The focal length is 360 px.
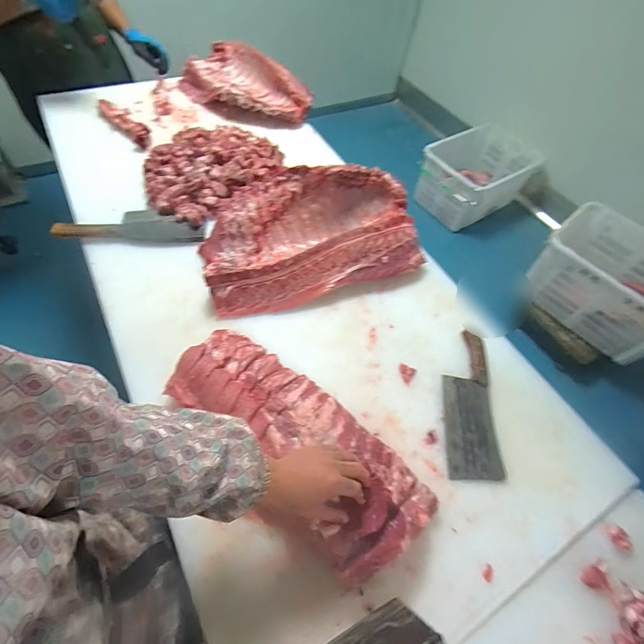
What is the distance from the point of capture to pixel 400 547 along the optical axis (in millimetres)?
526

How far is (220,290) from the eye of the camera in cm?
78.7

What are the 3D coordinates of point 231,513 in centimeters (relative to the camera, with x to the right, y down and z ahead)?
(-11.0, 23.1, 42.6)

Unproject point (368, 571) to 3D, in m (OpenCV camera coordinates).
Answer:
(0.067, 0.364, 0.516)

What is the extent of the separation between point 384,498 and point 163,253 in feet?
2.499

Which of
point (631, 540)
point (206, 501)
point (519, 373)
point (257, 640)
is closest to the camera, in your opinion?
point (206, 501)

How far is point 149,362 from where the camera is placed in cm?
79.2

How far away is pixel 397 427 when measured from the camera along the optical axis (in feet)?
2.331

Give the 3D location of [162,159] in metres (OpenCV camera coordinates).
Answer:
(-0.452, -0.459, 1.002)

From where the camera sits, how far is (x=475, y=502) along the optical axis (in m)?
0.651

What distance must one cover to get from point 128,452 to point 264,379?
1.085 ft

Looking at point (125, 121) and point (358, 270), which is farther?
point (125, 121)

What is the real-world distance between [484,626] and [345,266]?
70.5 cm

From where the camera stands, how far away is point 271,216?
2.957ft

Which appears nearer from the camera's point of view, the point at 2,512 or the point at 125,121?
the point at 2,512

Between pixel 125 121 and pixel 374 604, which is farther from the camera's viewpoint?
pixel 125 121

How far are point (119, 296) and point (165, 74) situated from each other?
1156 mm

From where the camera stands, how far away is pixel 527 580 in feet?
1.939

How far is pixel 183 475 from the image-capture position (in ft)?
1.247

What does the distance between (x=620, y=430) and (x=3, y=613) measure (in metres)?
2.195

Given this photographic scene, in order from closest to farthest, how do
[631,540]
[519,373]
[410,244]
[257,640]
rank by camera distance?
[257,640] < [631,540] < [519,373] < [410,244]

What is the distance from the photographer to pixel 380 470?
0.608m

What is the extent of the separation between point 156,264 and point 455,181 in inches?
75.71
